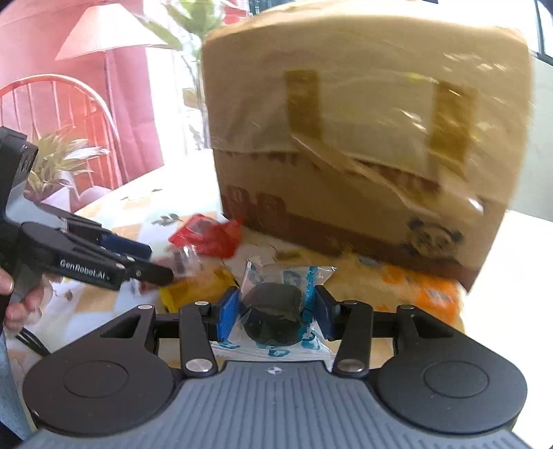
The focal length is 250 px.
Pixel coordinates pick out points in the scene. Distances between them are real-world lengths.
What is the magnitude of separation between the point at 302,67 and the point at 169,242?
23.5 cm

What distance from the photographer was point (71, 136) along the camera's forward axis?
37.3cm

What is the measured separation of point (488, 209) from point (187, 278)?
26.1 centimetres

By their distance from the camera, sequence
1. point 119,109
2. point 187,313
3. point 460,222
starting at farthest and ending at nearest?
point 119,109 → point 460,222 → point 187,313

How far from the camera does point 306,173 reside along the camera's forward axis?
213 mm

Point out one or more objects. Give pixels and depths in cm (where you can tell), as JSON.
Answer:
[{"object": "cardboard box", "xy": [363, 114], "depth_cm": 15.8}, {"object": "red packets", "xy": [207, 238], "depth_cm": 27.6}, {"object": "clear-wrapped dark snack", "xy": [277, 313]}]

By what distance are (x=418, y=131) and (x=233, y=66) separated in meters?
0.16

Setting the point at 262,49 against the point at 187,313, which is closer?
the point at 187,313

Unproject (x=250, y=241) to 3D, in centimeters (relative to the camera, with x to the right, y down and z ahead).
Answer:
(-2.7, 1.4, 28.2)

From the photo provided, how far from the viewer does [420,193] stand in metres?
0.16

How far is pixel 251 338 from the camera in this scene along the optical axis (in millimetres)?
124

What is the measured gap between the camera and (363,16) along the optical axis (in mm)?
116

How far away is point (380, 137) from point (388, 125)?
0.036 ft

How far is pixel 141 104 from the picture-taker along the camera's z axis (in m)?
0.49

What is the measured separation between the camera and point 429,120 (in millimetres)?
134

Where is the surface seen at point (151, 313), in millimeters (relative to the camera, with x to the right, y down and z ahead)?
(-43, 30, 81)

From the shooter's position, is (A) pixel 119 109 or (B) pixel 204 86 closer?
(B) pixel 204 86

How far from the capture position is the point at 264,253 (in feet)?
0.86
